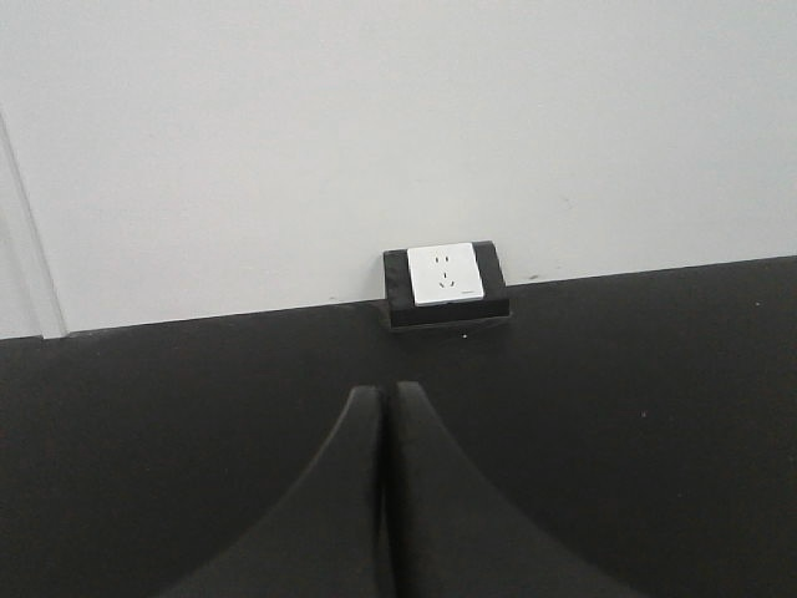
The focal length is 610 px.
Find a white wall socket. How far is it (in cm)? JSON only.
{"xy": [443, 270], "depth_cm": 76.3}
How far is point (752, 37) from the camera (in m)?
0.729
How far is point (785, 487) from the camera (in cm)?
45.0
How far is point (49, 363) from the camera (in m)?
0.733
